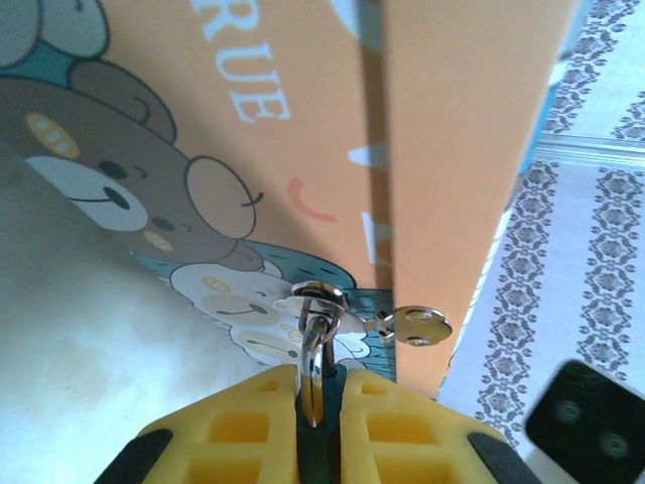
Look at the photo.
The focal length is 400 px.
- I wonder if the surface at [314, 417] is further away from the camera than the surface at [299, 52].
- yes
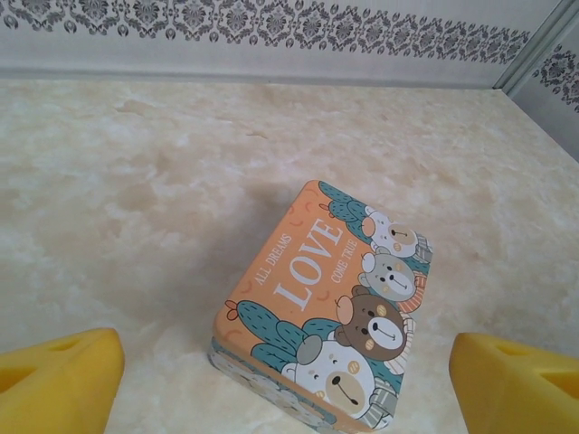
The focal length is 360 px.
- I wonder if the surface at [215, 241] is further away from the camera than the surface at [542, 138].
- no
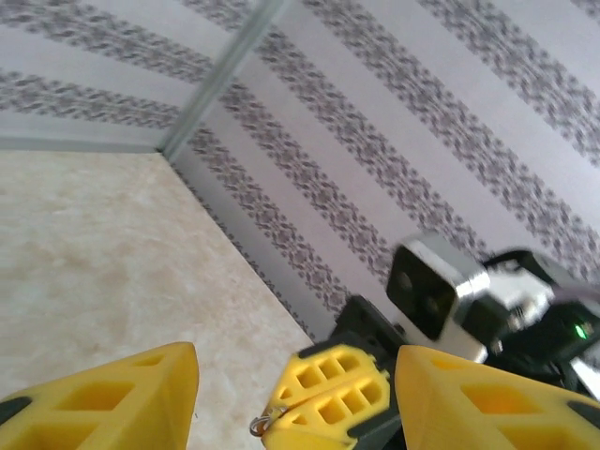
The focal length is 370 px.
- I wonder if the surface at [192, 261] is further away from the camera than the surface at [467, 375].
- yes
